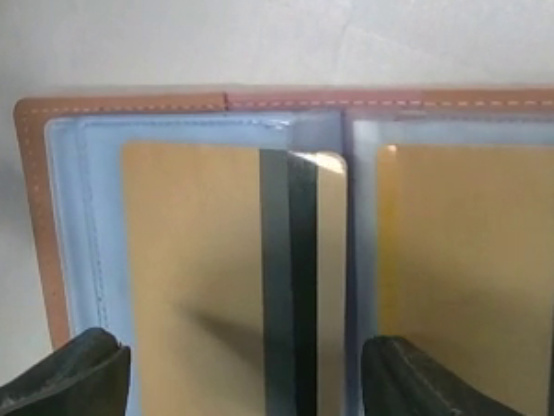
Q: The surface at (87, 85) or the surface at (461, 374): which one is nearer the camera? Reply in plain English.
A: The surface at (461, 374) is closer to the camera.
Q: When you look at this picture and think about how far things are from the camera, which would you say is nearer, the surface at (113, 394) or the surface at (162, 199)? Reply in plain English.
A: The surface at (113, 394) is closer to the camera.
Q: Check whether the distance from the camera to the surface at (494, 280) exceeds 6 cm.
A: yep
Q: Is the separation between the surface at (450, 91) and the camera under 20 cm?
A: yep
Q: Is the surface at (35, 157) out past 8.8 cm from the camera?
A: yep
